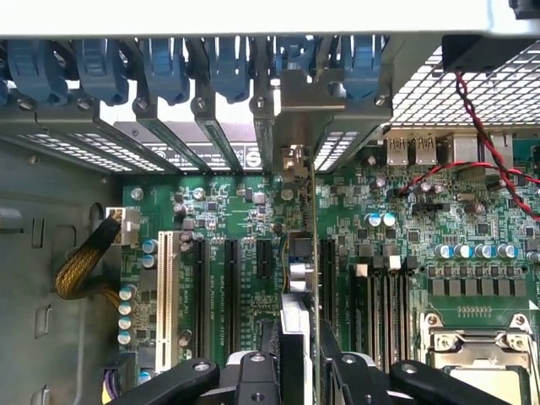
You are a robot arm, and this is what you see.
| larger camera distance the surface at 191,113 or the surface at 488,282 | The surface at 488,282. |
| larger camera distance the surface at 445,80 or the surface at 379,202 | The surface at 379,202. |
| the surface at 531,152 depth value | 21.5 centimetres. |
